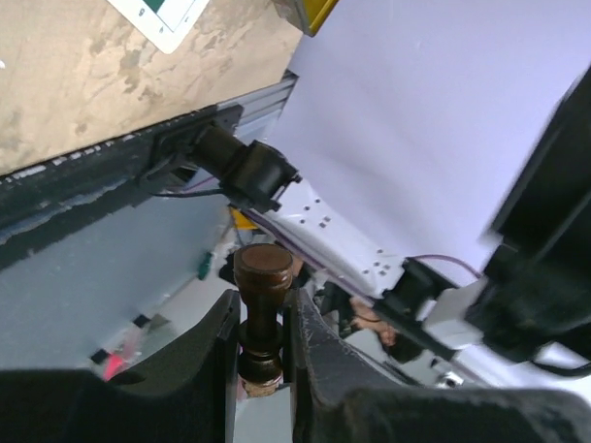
Q: Tell me if the surface at 259,65 is nearer to the camera than 40 centimeters. Reply YES or NO.
A: NO.
Q: I'd like the distance from the camera to the surface at 227,240. In centimeters, please. Round it.
A: 107
Q: The surface at 245,239 is how far from the camera in centimeters? Round it.
A: 109
Q: What's the camera depth reading for the surface at 407,328 in centimeters? Round it.
A: 55
Q: checking depth order, the surface at 114,85 or the surface at 203,199 nearer the camera?
A: surface at 114,85
Q: Does the surface at 407,61 lie beyond 100 centimeters of the camera? Reply YES or NO.
A: NO.
Q: how far is it the surface at 114,85 to the surface at 407,61
In centimeters, please. Round it.
A: 50
